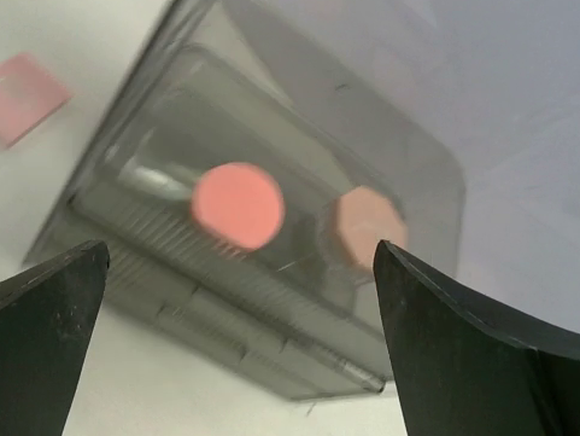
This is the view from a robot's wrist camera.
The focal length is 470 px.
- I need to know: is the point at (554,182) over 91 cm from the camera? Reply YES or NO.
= NO
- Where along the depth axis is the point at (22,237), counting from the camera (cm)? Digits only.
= 32.1
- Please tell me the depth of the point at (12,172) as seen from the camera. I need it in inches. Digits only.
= 13.1
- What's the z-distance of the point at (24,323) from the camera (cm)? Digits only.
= 9.6
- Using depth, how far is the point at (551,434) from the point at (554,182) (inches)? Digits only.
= 17.0
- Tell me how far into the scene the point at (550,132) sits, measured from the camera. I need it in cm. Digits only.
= 41.9
